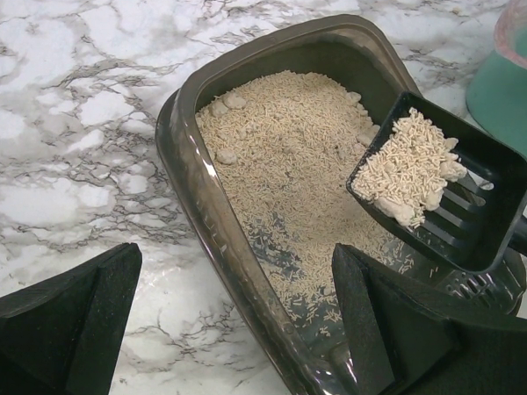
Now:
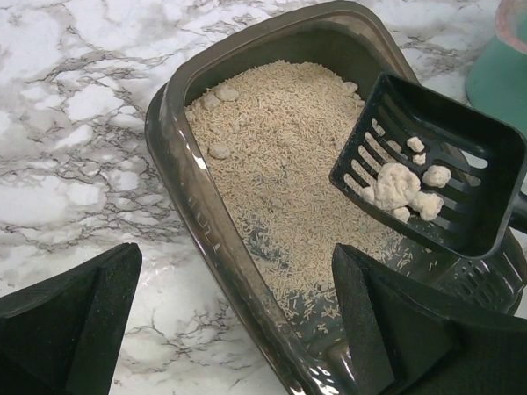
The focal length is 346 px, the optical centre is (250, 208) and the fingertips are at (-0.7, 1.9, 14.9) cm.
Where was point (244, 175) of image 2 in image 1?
[250, 180]
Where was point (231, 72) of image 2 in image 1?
[239, 81]
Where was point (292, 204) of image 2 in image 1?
[296, 209]
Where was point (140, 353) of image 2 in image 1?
[145, 352]
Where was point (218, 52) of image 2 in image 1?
[228, 61]
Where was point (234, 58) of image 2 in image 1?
[243, 67]
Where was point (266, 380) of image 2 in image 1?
[269, 382]
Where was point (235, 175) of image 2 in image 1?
[241, 180]
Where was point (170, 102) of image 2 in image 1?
[181, 108]
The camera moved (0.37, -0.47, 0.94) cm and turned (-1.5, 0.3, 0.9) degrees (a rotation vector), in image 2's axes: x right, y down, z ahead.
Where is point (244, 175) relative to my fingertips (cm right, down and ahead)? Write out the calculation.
Same point in image 1: (250, 180)
Lens distortion: small
Corrected for the turn = (250, 180) rotated by (1.5, -0.3, -0.9) degrees = (248, 171)
Parallax in x = 248 - 244 = 4 px, too small to triangulate
Depth ~ 36.4 cm
Right of the camera = (x - centre x) * depth / focal length = (244 - 250) * 36.4 / 346 = -0.6 cm
Down from the camera = (y - centre y) * depth / focal length = (175 - 208) * 36.4 / 346 = -3.5 cm
From the fingertips = (right, down, depth) - fingertips = (-0.6, -3.5, 36.4) - (-0.7, 1.9, 14.9) = (0.1, -5.4, 21.5) cm
If I closed now, would that point be between the fingertips? no
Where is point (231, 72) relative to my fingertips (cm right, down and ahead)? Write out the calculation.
Same point in image 1: (239, 81)
Lens distortion: small
Corrected for the turn = (239, 81) rotated by (1.5, -0.3, -0.9) degrees = (235, 71)
Parallax in x = 235 - 231 = 4 px, too small to triangulate
Depth ~ 34.9 cm
Right of the camera ~ -1.9 cm
Down from the camera ~ -13.9 cm
From the fingertips = (right, down, depth) - fingertips = (-1.9, -13.9, 34.9) - (-0.7, 1.9, 14.9) = (-1.2, -15.8, 20.0) cm
If I closed now, would that point be between the fingertips? no
